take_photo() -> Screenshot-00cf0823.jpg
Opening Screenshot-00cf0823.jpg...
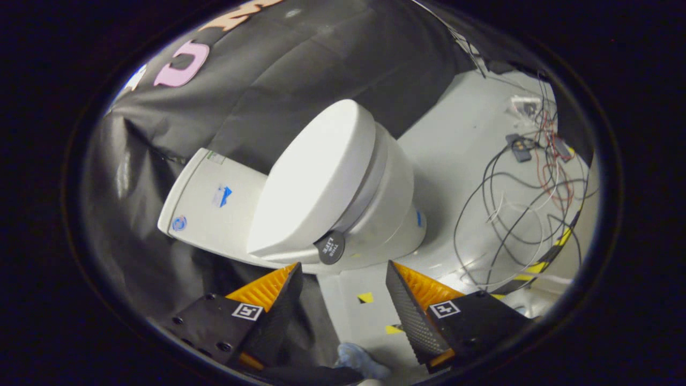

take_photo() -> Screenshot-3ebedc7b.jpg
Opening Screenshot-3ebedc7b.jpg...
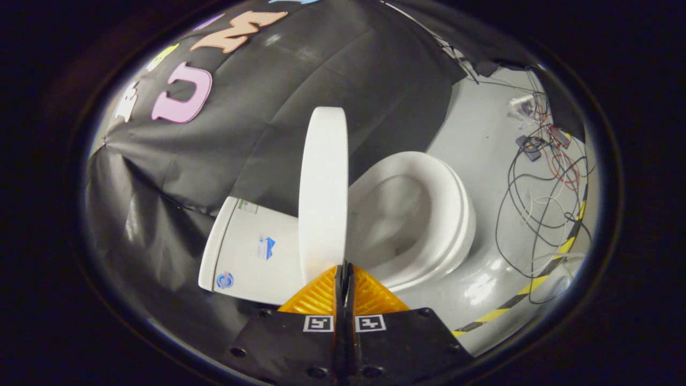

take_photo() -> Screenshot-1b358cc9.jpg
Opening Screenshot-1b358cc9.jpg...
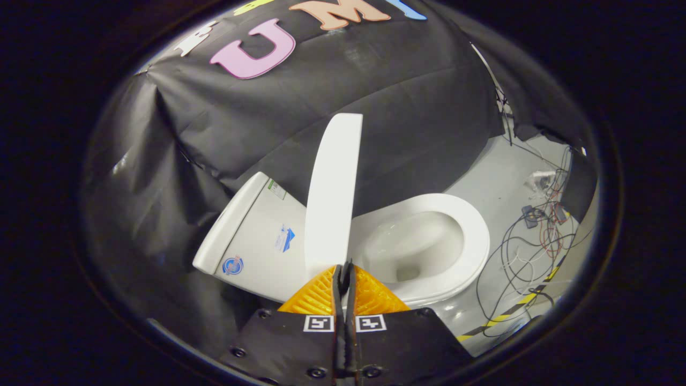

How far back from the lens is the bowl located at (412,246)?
About 0.521 m from the camera.
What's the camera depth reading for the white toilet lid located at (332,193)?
It's 0.133 m away.
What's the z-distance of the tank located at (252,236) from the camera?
The depth is 0.358 m.
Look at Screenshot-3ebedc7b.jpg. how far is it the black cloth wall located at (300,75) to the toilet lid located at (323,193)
Estimated: 0.625 m.
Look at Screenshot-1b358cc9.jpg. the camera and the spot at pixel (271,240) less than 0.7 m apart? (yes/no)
Yes.
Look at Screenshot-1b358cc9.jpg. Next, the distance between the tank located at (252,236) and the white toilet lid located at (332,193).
approx 0.325 m
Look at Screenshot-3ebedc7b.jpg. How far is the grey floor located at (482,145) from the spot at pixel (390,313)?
Around 0.849 m.
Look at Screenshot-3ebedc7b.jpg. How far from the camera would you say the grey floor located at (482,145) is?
0.578 m, roughly.
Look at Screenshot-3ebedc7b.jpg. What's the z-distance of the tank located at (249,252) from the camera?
Approximately 0.408 m.
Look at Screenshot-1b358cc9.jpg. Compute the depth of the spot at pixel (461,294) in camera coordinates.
I'd estimate 0.492 m.
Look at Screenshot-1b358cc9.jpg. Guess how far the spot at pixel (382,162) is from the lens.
Close to 0.713 m.
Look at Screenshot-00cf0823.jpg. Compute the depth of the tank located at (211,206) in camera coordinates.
Its depth is about 0.413 m.
